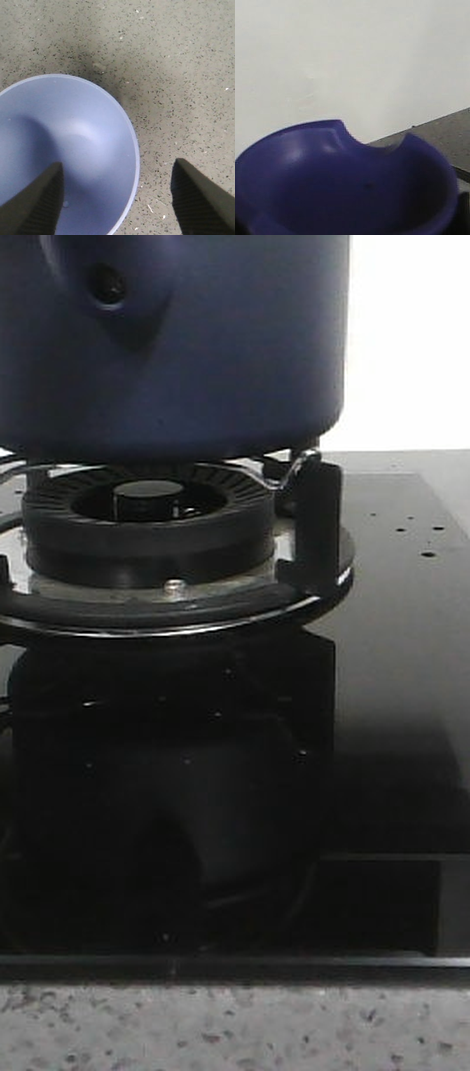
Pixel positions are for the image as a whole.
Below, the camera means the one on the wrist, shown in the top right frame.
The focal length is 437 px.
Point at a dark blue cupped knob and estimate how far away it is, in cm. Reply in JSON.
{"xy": [342, 196], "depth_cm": 11.7}
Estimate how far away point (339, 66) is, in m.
0.434
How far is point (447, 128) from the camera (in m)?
0.532
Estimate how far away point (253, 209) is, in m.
0.098
